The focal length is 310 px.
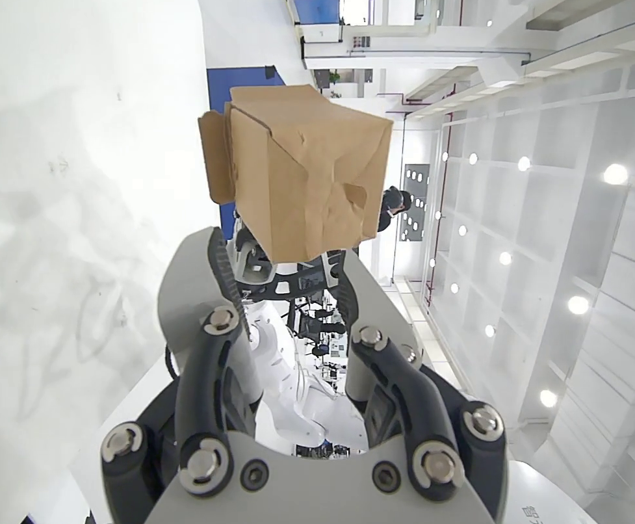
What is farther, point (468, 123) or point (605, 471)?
point (468, 123)

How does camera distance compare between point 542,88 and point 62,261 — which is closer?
point 62,261

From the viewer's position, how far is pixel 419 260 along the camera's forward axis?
7.343 m

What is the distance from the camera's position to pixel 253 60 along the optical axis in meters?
3.225

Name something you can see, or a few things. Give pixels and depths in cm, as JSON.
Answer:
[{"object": "carton", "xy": [304, 175], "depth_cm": 16.7}]

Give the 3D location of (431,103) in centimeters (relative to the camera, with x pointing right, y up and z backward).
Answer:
(258.2, 360.7, -690.6)

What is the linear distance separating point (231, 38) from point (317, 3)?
302.2 cm

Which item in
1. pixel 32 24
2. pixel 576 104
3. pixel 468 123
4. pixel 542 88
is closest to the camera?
pixel 32 24

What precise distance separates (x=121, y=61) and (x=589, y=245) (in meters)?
4.768

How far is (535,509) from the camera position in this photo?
29.7cm

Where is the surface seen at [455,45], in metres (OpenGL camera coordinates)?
(2.115, 3.320, -4.581)

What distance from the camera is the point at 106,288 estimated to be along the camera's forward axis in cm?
35.7

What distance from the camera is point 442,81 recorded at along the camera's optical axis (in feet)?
20.958

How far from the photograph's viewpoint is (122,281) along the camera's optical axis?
15.05 inches

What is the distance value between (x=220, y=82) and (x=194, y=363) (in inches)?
29.64

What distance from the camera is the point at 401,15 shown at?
539.2 centimetres

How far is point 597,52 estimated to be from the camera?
2.905m

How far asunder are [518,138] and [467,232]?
6.567ft
